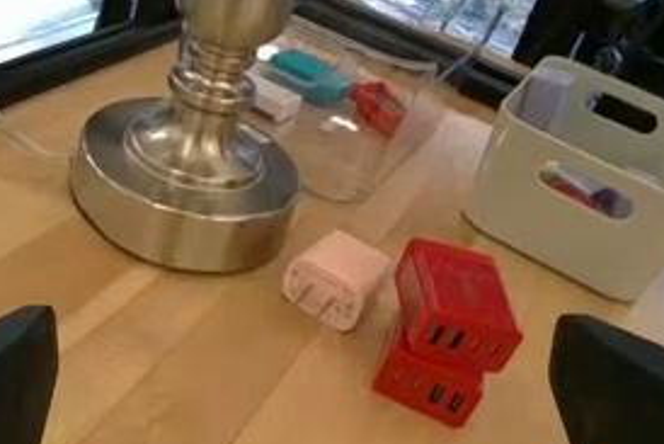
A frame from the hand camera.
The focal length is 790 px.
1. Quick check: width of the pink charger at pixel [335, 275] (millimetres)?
In reality, the pink charger at pixel [335, 275] is 42 mm wide.
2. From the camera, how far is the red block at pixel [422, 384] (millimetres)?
The estimated depth of the red block at pixel [422, 384] from the camera is 359 mm.
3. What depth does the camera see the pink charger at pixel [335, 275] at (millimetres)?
The estimated depth of the pink charger at pixel [335, 275] from the camera is 394 mm.
